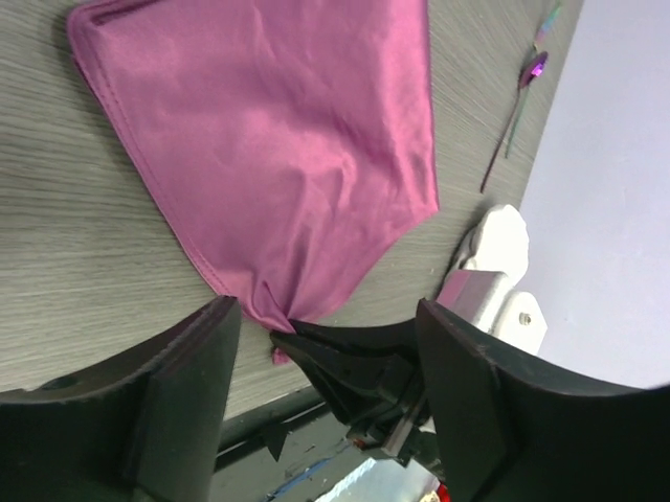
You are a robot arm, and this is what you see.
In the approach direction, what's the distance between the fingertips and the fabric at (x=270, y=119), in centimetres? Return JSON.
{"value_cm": 12.9}

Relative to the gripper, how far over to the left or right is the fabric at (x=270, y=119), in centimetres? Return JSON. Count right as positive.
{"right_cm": -3.3}

